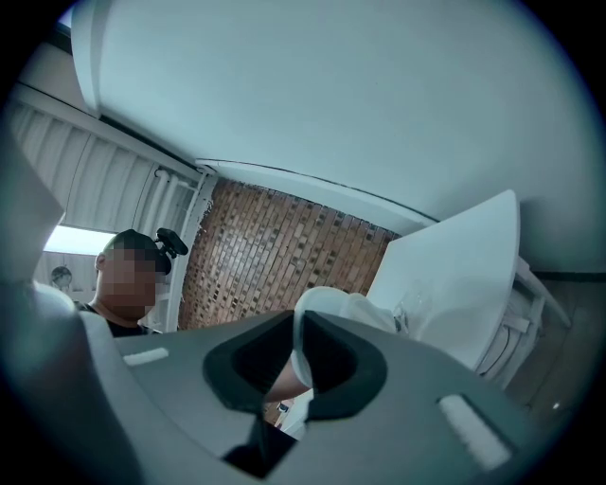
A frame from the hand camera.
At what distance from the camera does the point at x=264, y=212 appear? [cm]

I'd estimate 117.9 centimetres.

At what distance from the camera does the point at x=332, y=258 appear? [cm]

I'd estimate 99.4 centimetres.

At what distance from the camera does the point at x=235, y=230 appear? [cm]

I'd estimate 124.7 centimetres.

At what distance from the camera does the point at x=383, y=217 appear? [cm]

I'd estimate 71.9 centimetres.

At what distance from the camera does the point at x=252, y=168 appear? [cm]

I'd estimate 77.9 centimetres.

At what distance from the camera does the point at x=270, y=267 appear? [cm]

I'd estimate 111.6 centimetres.

